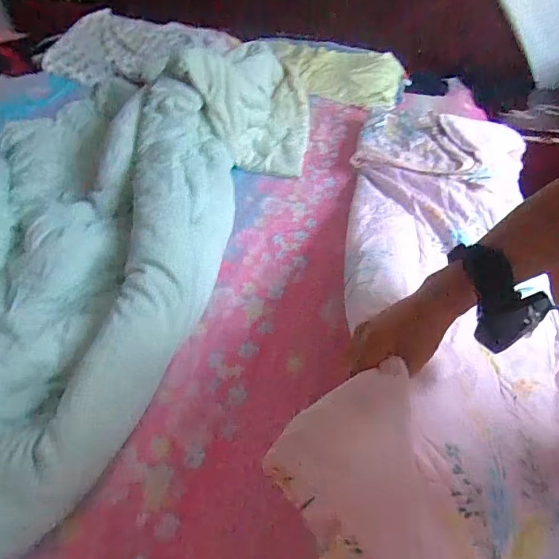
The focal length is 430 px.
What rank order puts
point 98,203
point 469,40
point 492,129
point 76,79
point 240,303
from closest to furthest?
point 240,303
point 98,203
point 492,129
point 469,40
point 76,79

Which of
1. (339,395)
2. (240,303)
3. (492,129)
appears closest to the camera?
(339,395)

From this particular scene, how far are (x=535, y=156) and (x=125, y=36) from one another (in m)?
1.51

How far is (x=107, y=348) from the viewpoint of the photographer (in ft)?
1.94

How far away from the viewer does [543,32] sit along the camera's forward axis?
1.35 m

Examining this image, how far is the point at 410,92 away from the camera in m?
1.43

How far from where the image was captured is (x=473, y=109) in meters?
1.34

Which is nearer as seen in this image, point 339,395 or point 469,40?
point 339,395

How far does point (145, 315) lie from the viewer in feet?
2.03

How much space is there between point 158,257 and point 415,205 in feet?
1.78

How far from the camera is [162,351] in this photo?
24.57 inches

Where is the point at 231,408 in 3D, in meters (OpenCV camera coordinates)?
(-0.068, 0.192, 0.642)

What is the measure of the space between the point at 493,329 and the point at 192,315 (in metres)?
0.43

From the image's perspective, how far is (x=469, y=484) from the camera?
0.37 meters

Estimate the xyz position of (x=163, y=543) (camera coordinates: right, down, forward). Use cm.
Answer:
(-13.2, 30.7, 51.1)

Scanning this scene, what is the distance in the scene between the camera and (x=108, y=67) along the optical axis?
5.047ft

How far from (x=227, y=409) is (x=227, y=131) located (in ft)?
2.43

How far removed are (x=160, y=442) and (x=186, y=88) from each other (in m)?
0.83

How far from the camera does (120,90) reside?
134.7cm

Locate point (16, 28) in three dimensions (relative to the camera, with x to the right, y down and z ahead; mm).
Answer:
(-1250, -1208, 2188)

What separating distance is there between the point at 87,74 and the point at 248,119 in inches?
31.65

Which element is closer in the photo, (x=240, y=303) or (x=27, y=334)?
(x=27, y=334)

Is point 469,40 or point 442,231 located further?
point 469,40
